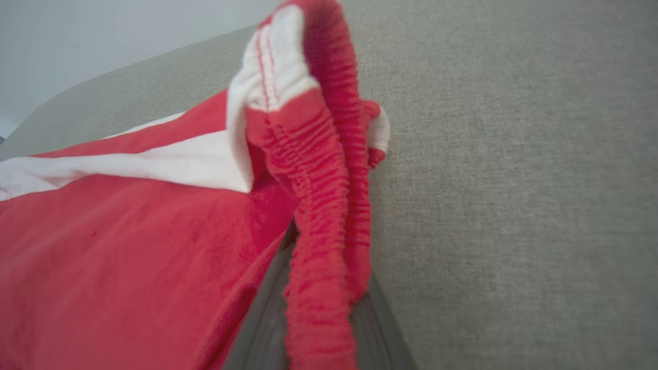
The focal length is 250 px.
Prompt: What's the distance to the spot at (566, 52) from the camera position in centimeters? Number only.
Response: 12

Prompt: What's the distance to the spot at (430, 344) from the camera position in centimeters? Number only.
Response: 8

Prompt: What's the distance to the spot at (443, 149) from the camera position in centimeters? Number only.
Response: 11

